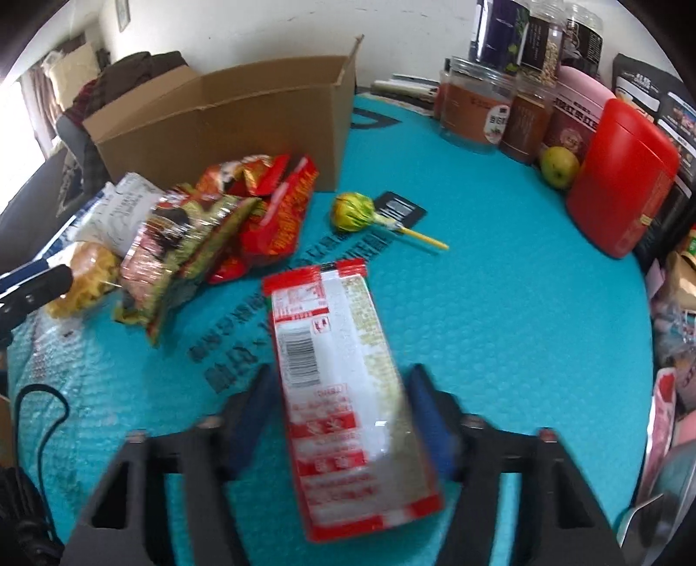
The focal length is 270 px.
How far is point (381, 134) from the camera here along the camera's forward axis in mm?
262

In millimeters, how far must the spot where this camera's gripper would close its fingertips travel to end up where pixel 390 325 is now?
32

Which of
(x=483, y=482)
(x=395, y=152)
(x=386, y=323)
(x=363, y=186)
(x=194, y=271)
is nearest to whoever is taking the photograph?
(x=483, y=482)

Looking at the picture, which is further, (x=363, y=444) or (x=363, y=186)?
(x=363, y=186)

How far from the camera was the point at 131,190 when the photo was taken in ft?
0.453

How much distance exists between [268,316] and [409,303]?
7.5 cm

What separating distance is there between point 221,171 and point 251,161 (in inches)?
0.80

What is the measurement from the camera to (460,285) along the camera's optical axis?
0.149m

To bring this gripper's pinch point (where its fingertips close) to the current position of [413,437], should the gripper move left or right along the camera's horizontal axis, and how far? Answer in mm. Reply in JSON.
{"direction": "right", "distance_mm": 28}

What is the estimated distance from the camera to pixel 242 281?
0.151m

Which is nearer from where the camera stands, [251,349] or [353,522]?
[353,522]

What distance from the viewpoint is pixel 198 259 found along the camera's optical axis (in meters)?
0.113

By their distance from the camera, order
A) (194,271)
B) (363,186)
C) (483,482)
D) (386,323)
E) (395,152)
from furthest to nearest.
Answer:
(395,152) → (363,186) → (386,323) → (194,271) → (483,482)

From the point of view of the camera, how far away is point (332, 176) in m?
0.184

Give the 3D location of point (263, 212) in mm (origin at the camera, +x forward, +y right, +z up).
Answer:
(124, -40, 42)

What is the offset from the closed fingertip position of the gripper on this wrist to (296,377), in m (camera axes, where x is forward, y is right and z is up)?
(-0.017, -0.021, 0.002)

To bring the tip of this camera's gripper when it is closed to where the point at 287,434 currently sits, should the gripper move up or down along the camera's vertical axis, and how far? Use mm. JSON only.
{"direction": "down", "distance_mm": 20}

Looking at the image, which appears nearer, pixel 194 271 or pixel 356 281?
pixel 194 271

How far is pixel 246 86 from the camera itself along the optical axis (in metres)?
0.282

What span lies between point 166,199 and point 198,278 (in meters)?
0.048

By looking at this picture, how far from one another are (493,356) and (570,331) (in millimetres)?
72

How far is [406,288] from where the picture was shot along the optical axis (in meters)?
0.148

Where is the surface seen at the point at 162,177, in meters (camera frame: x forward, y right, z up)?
(0.176, -0.157, 0.103)

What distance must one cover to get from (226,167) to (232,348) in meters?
0.111

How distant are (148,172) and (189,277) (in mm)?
147

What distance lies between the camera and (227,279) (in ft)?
0.473

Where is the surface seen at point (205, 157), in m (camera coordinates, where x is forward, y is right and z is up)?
(0.161, -0.103, 0.104)
